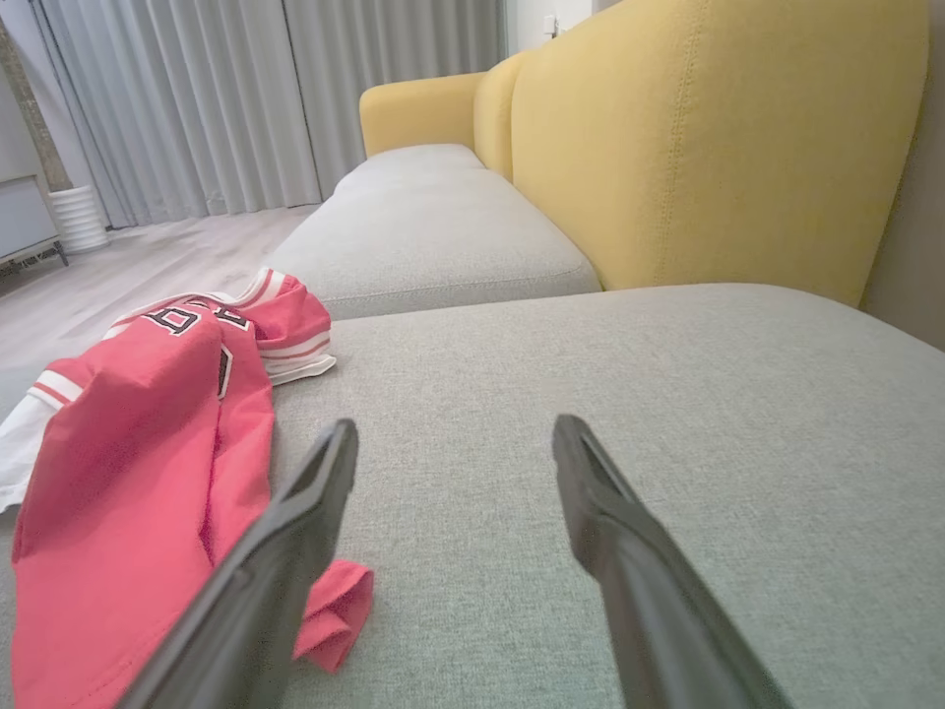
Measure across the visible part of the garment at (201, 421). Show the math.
Real size ≈ 24.5 cm
Edge pixels: (17, 595), (323, 307)
Size in the image = √((323 − 17)² + (595 − 307)²) = 420 px
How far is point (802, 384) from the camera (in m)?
0.302
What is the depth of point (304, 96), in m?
3.370
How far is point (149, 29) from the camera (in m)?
3.089
